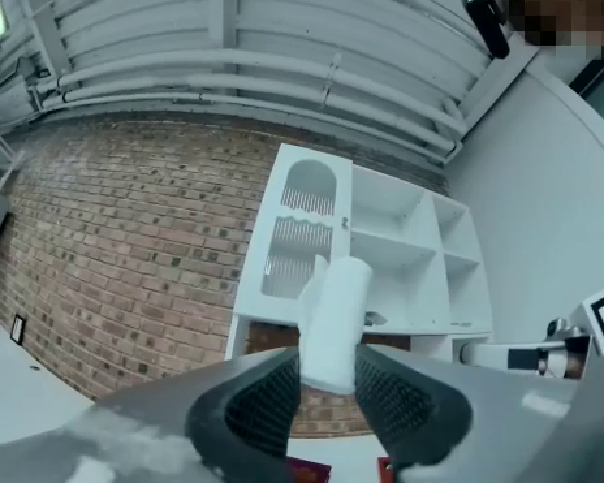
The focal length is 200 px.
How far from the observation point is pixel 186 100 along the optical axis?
1.264 metres

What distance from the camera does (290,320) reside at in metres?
0.478

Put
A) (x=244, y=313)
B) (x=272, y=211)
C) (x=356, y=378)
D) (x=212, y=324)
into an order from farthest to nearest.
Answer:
(x=212, y=324) > (x=272, y=211) > (x=244, y=313) > (x=356, y=378)

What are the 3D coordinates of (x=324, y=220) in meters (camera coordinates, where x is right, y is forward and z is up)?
(0.072, 0.617, 0.067)

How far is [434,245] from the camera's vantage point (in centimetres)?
70.8

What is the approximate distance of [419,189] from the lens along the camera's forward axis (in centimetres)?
80.6

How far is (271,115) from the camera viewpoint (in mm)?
1344

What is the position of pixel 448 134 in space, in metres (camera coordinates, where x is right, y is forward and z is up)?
(1.146, 1.212, 0.865)

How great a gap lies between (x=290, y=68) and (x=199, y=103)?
0.794 meters

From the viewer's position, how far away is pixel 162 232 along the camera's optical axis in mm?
839

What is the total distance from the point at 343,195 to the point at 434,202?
0.525 metres

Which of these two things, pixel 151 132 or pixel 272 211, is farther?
pixel 151 132

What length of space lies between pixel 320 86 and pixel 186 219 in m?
1.221

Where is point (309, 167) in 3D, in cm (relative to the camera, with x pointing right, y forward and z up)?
(2.6, 73.6, 28.9)

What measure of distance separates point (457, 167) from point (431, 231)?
3.878ft

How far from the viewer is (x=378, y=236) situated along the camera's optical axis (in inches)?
25.37

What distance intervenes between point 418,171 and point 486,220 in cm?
68.5

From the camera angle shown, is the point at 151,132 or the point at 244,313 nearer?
the point at 244,313

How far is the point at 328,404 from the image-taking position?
2.109 feet

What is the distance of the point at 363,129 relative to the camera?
129.9cm

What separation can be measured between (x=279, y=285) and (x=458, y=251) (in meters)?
0.926

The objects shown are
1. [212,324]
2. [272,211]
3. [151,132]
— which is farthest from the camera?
[151,132]
